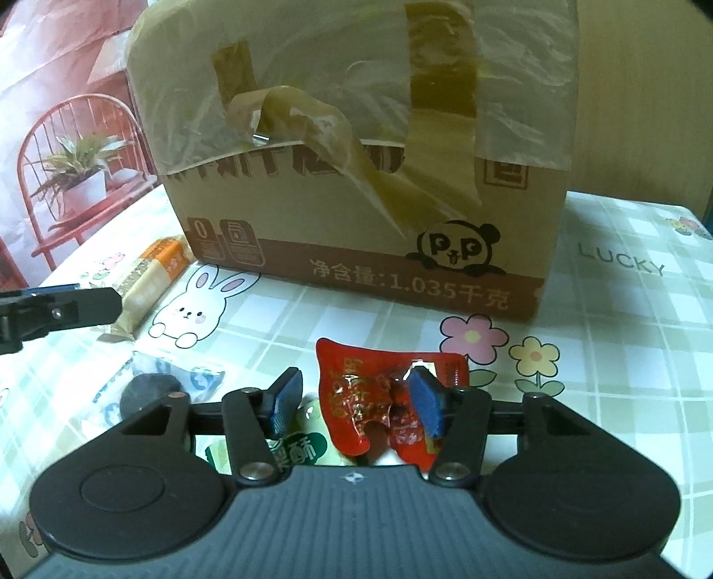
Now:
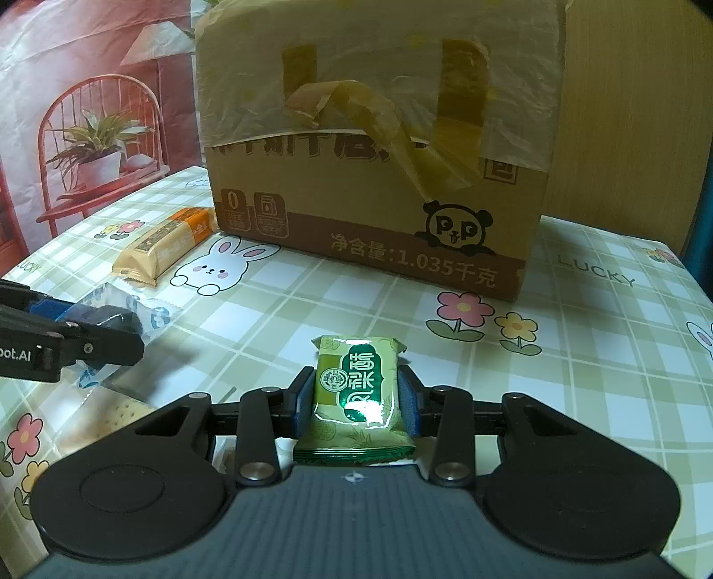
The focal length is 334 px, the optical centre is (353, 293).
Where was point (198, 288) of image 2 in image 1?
[176, 339]
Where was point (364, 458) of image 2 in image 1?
hidden
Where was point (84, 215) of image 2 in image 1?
[77, 242]
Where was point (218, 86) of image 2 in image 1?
[157, 108]
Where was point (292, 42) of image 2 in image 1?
[220, 43]
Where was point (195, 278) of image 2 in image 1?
[173, 325]
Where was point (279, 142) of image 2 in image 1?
[232, 163]
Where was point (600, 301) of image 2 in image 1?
[629, 303]
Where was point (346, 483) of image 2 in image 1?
on the gripper
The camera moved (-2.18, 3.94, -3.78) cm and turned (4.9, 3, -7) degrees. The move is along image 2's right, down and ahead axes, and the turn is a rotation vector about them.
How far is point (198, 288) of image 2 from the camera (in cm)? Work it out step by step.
Match in image 1: (176, 339)
Lens distortion: too large to triangulate
Estimated depth ≈ 25.0 cm
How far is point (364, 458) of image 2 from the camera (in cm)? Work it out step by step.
Match in image 1: hidden, so can't triangulate
Estimated depth ≈ 11.4 cm
